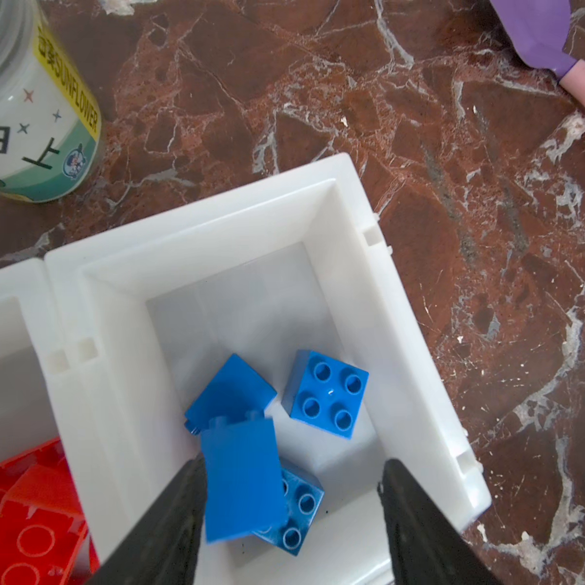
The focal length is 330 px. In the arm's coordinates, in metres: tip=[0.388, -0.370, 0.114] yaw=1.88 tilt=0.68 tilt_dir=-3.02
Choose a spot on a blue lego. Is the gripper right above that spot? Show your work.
Blue lego: pixel (245, 506)
Going straight down, the gripper lands at: (277, 439)
Gap right in the picture ≈ -0.013 m
Gap up in the picture ≈ -0.023 m
Picture right, in the arm's axes = (cos(yaw), sin(yaw)) = (cos(1.88), sin(1.88)) = (-0.304, 0.953)
Picture up, in the arm's axes = (-sin(yaw), cos(yaw)) = (-0.953, -0.304)
Move = gap right × picture right + gap up × picture up = -0.013 × (-0.304, 0.953) + (-0.023) × (-0.953, -0.304) = (0.026, -0.005) m
Goal = tip + move = (0.388, -0.370) + (0.026, -0.005) = (0.414, -0.375) m
Length of the move = √(0.026² + (-0.005)²) = 0.026 m
Lined up (within 0.02 m)? 0.026 ≥ 0.02, so no
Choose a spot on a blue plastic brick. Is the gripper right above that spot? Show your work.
Blue plastic brick: pixel (326, 384)
Going straight down, the gripper lands at: (277, 439)
Gap right in the picture ≈ 0.025 m
Gap up in the picture ≈ 0.020 m
Picture right, in the arm's axes = (cos(yaw), sin(yaw)) = (cos(1.88), sin(1.88)) = (-0.304, 0.953)
Picture up, in the arm's axes = (-sin(yaw), cos(yaw)) = (-0.953, -0.304)
Move = gap right × picture right + gap up × picture up = 0.025 × (-0.304, 0.953) + 0.020 × (-0.953, -0.304) = (-0.027, 0.018) m
Goal = tip + move = (0.388, -0.370) + (-0.027, 0.018) = (0.361, -0.352) m
Length of the move = √((-0.027)² + 0.018²) = 0.032 m
Lined up (within 0.02 m)? 0.032 ≥ 0.02, so no
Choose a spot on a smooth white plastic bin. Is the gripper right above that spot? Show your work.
Smooth white plastic bin: pixel (258, 273)
Going straight down, the gripper lands at: (277, 439)
Gap right in the picture ≈ -0.007 m
Gap up in the picture ≈ 0.080 m
Picture right, in the arm's axes = (cos(yaw), sin(yaw)) = (cos(1.88), sin(1.88)) = (-0.304, 0.953)
Picture up, in the arm's axes = (-sin(yaw), cos(yaw)) = (-0.953, -0.304)
Move = gap right × picture right + gap up × picture up = -0.007 × (-0.304, 0.953) + 0.080 × (-0.953, -0.304) = (-0.074, -0.031) m
Goal = tip + move = (0.388, -0.370) + (-0.074, -0.031) = (0.314, -0.401) m
Length of the move = √((-0.074)² + (-0.031)²) = 0.080 m
Lined up (within 0.02 m)? 0.080 ≥ 0.02, so no
